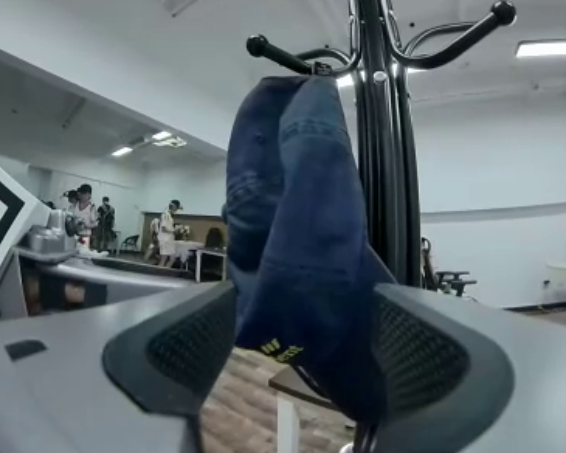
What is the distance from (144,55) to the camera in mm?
1870

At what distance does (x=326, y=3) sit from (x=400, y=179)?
261.9 centimetres

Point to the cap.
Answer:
[300, 231]

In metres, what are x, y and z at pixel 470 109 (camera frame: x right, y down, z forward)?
(2.625, -1.502, 2.408)

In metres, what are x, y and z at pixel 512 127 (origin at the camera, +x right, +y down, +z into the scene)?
(3.059, -1.135, 2.115)

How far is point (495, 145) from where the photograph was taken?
2.28m

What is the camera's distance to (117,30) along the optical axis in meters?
1.53

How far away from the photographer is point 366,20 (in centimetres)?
16.8

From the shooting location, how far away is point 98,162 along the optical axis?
4.32 m

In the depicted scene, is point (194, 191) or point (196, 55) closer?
point (196, 55)

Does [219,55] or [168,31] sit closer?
[168,31]

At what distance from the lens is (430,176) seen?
2.81m

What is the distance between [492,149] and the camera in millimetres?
2310

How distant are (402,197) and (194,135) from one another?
2.88 metres

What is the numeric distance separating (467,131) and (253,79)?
10.531 feet

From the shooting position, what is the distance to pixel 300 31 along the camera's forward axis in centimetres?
206.9

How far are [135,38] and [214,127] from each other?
56.63 inches

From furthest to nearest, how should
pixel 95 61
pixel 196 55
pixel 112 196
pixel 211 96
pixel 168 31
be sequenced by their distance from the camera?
pixel 112 196 → pixel 211 96 → pixel 196 55 → pixel 168 31 → pixel 95 61
